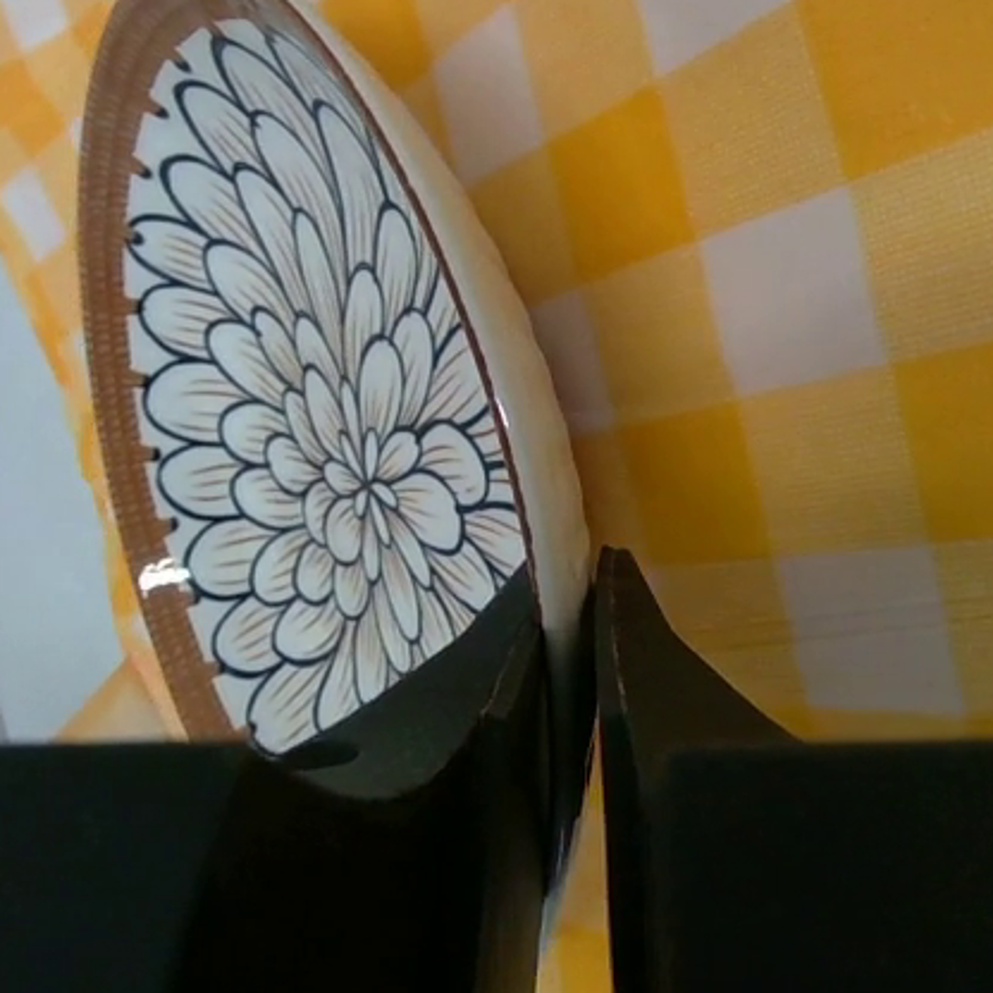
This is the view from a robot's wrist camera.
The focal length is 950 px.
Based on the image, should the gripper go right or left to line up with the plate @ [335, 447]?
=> Left
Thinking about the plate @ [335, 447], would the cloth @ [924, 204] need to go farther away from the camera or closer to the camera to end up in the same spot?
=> Farther
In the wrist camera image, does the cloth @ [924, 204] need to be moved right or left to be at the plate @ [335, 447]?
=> Left
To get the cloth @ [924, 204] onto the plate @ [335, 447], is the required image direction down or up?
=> Down
